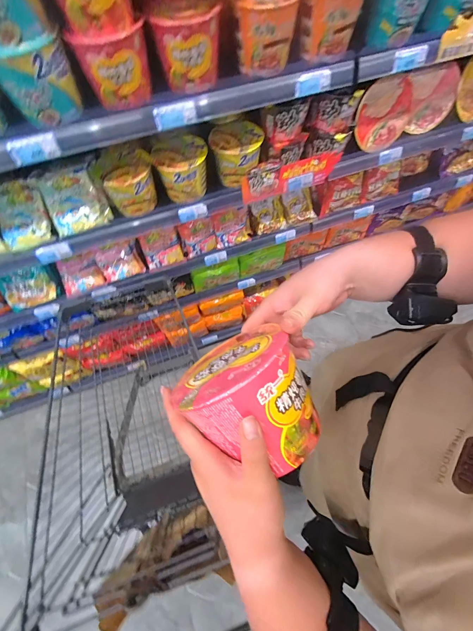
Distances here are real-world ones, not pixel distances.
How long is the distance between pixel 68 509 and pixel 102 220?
0.72 m

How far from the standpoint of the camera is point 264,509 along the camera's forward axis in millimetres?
235

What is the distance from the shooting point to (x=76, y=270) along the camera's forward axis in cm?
90.1

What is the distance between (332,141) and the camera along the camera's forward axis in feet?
2.47

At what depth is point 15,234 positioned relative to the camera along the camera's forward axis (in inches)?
27.86

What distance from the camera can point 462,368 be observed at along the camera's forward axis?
0.26 meters

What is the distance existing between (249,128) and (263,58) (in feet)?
0.58

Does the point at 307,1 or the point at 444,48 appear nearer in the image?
the point at 307,1

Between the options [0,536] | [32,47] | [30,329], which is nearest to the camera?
[32,47]

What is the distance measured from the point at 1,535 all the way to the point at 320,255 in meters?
1.80

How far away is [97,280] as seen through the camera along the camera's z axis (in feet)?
3.03

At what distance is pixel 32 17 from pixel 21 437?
152.6 centimetres

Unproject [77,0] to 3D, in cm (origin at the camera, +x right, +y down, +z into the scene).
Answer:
(-22.9, -45.3, 40.5)

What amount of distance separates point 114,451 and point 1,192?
2.710 feet

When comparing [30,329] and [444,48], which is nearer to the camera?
[444,48]

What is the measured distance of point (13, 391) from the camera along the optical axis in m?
1.21

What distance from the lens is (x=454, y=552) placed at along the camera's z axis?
0.660 feet

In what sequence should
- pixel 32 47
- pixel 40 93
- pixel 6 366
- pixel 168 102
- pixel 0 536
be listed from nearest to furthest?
pixel 32 47
pixel 40 93
pixel 168 102
pixel 6 366
pixel 0 536

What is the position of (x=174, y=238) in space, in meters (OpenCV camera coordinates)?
(-0.197, -0.247, 0.901)

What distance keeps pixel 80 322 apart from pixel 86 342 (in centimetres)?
13.0

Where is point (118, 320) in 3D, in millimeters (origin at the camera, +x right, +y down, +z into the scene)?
(-439, 18, 1044)

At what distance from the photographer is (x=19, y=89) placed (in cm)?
46.8

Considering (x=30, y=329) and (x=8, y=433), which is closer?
(x=30, y=329)
